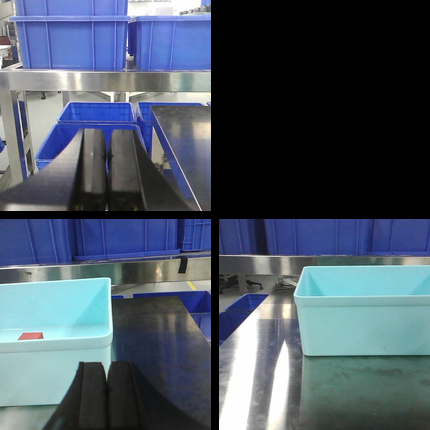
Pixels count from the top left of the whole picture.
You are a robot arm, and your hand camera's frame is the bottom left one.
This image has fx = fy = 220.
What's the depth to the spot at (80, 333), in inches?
Looks like 17.5in.
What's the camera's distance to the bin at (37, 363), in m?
Somewhere near 0.243m.
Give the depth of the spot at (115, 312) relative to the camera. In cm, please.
54.1cm or so.
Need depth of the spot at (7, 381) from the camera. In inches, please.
About 10.0in from the camera.
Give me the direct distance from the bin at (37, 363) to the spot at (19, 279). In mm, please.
Somewhere around 435mm.
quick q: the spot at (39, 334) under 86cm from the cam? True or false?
true
